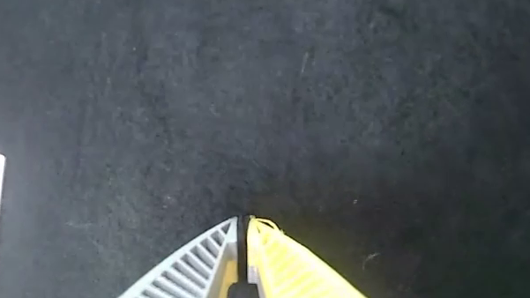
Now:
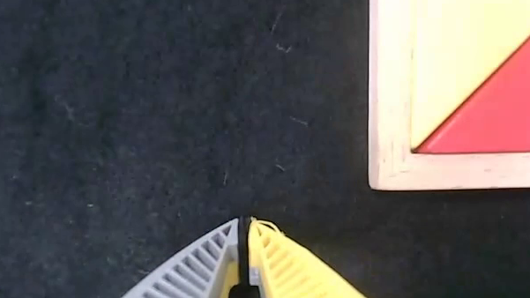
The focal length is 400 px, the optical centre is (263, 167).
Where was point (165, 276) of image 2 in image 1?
on the gripper
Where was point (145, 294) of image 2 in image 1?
on the gripper
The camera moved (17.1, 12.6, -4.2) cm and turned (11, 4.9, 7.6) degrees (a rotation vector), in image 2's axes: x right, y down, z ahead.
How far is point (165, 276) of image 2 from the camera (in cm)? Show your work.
Same point in image 1: it moves with the camera, so can't triangulate
Estimated depth ≈ 10.2 cm
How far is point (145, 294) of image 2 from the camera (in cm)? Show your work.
Same point in image 1: it moves with the camera, so can't triangulate
Estimated depth ≈ 9.6 cm
